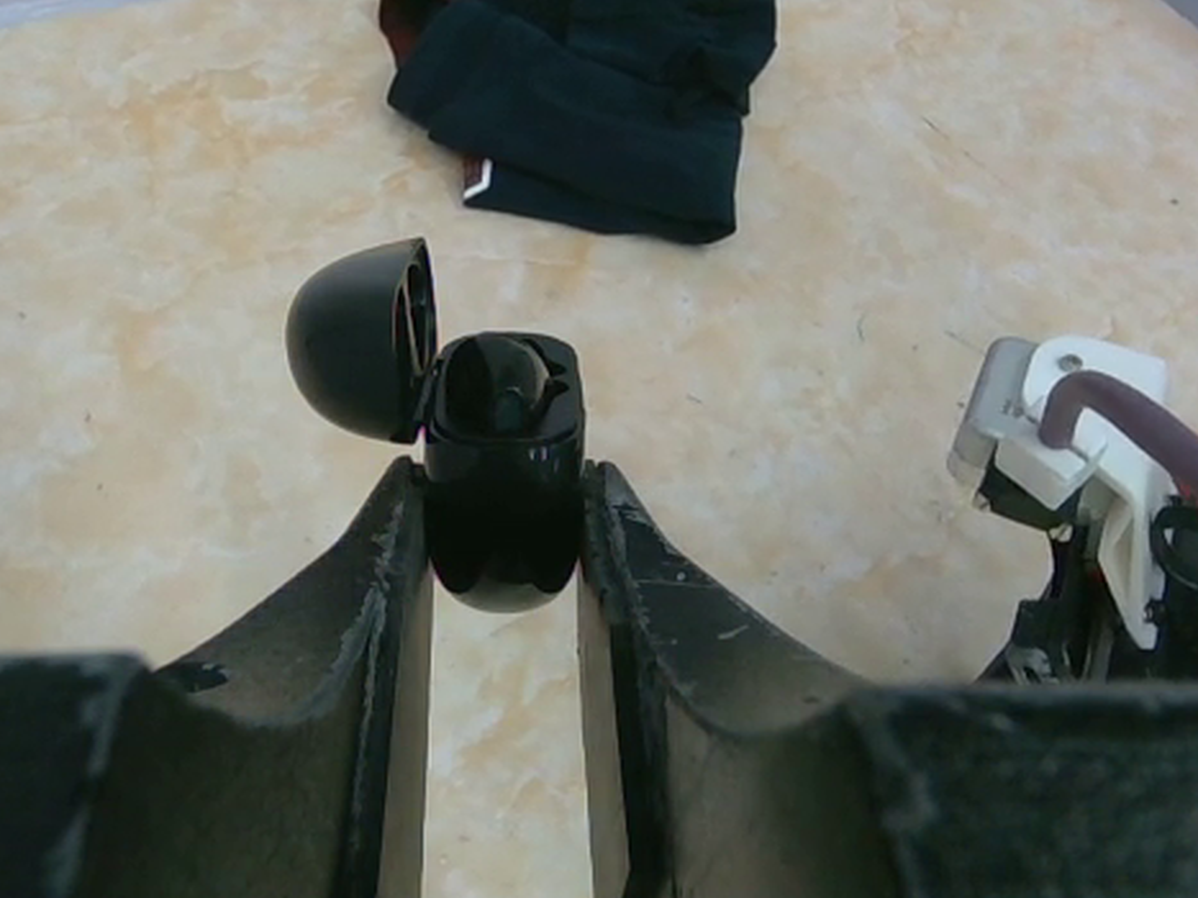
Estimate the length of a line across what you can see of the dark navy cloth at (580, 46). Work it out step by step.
Actual span ≈ 21.0 cm
Opposite edges: (380, 22), (759, 68)
Span in the image = √((759 - 380)² + (68 - 22)²) = 382 px
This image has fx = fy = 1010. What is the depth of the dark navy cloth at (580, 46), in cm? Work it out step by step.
Depth = focal length · actual span / span in the image = 1010 · 21.0 / 382 = 55.5 cm
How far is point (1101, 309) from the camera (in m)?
0.523
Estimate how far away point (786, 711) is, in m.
0.069
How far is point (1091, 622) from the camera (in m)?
0.272
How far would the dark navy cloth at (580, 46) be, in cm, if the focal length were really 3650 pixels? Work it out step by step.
Depth = focal length · actual span / span in the image = 3650 · 21.0 / 382 = 200.7 cm
